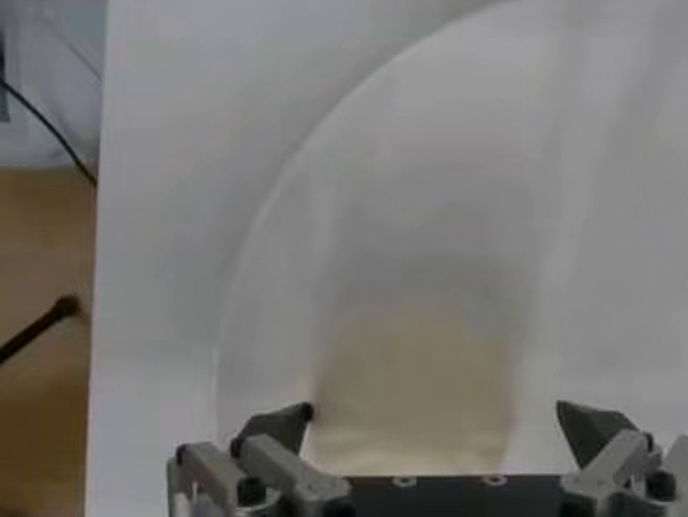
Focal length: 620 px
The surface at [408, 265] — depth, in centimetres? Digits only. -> 24.2
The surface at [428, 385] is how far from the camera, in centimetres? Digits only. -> 24.6
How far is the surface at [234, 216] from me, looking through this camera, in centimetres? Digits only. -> 25.5
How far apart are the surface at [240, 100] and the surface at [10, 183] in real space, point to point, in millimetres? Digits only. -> 892
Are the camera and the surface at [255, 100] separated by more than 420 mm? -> No
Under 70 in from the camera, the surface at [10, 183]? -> Yes
